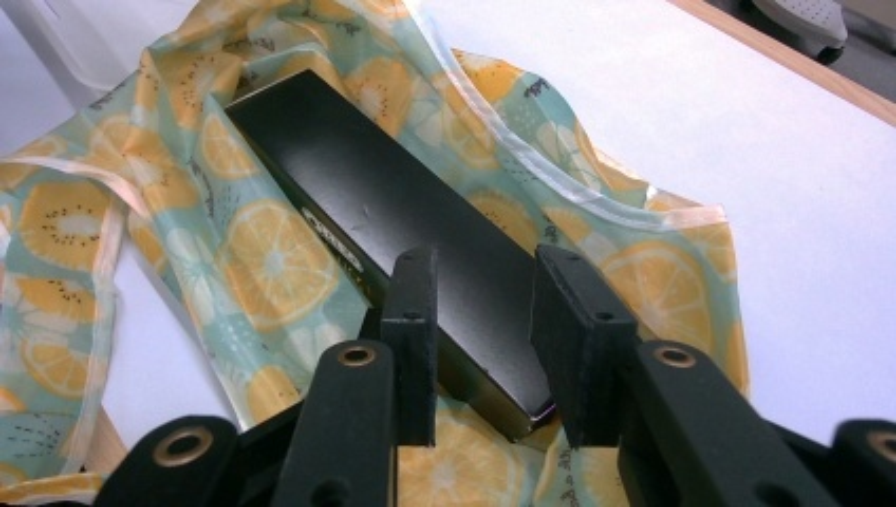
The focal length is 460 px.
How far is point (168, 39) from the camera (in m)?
0.199
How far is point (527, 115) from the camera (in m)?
0.188
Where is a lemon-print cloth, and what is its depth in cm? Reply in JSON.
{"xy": [144, 174], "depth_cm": 18.6}
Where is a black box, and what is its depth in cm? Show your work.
Location: (381, 208)
Edges: (360, 285), (461, 199)
Size in the image = √((461 − 360)² + (285 − 199)²) = 133 px
Physical size ≈ 5.3 cm
Distance = focal length × physical size / size in the image = 460 × 5.3 / 133 = 18.3 cm
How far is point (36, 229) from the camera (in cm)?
19.4
